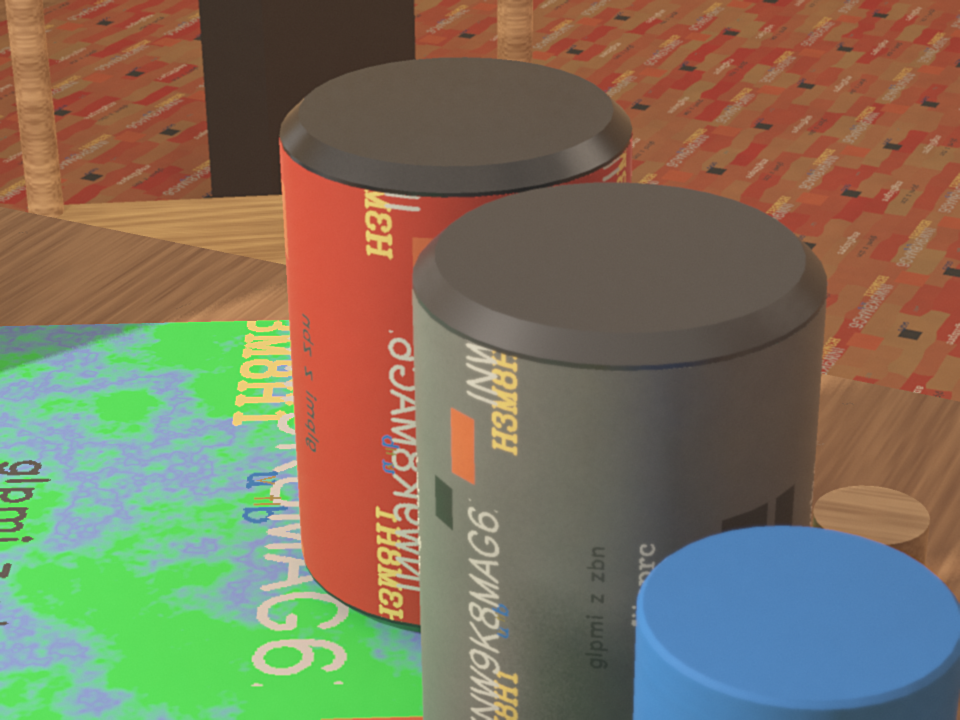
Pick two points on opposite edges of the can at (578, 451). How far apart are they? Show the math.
Physical size ≈ 7.2 cm
Edges: (416, 451), (815, 451)
Apparent size = 815 - 416 = 399 px
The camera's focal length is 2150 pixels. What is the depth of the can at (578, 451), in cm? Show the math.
Distance = focal length × physical size / apparent size = 2150 × 7.2 / 399 = 38.8 cm
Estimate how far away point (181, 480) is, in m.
0.532
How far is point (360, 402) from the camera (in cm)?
44.6
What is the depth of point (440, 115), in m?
0.446
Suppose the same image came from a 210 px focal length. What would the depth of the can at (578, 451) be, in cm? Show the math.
Distance = focal length × physical size / apparent size = 210 × 7.2 / 399 = 3.8 cm
